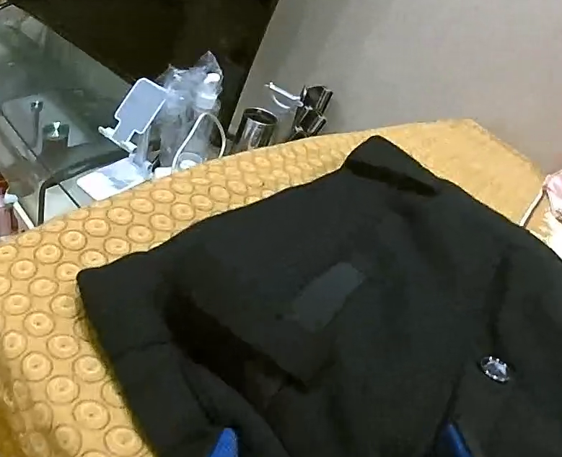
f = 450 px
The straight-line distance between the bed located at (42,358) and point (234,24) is 57.2 cm.
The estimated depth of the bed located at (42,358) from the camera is 12.6 cm.
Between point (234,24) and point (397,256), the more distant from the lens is point (234,24).
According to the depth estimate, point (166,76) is 58.2 cm from the camera.
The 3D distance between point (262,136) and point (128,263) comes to 57.4 cm.
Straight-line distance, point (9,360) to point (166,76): 52.8 cm.
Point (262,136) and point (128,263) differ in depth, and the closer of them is point (128,263).
